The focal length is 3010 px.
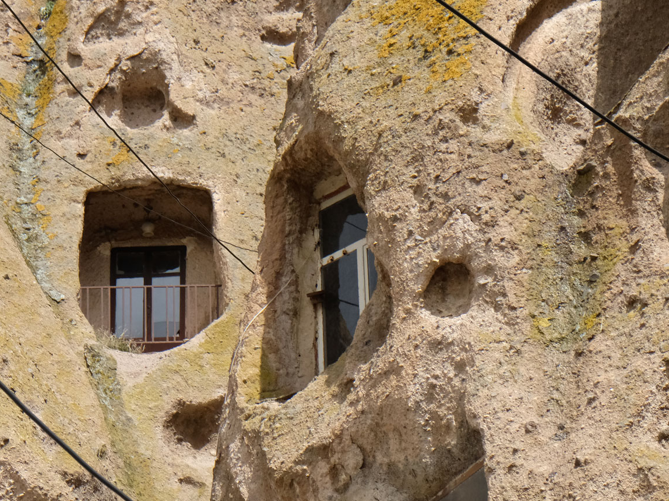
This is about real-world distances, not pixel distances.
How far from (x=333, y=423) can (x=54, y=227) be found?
38.8 feet

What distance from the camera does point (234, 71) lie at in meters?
31.7

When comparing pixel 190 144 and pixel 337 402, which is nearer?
pixel 337 402

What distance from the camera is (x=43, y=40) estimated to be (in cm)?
3310

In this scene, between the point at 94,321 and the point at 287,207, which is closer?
the point at 287,207

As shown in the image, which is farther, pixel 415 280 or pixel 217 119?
pixel 217 119

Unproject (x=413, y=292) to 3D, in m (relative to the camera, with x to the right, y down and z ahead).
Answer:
(0.46, 0.24, 17.42)

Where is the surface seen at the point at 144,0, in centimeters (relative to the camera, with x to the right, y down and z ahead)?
(-202, -265, 3190)

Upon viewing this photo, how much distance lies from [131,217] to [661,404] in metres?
17.7

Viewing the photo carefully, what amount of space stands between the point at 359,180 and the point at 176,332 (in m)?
11.2

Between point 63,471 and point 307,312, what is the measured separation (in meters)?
2.04

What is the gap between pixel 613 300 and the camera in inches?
617

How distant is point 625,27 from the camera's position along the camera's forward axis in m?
18.6

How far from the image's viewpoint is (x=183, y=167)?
98.6 ft

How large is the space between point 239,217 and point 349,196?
8602 mm

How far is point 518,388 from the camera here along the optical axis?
51.6ft

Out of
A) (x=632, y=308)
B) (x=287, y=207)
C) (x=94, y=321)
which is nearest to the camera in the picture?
(x=632, y=308)

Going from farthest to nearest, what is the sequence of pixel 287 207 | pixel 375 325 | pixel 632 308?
pixel 287 207, pixel 375 325, pixel 632 308

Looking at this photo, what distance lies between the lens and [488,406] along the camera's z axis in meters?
15.8

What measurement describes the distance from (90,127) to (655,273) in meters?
16.0

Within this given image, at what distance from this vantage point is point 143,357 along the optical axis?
28.0m

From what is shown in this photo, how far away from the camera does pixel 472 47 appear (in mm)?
18674

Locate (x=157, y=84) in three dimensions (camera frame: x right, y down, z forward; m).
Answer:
(-1.85, -1.73, 31.29)
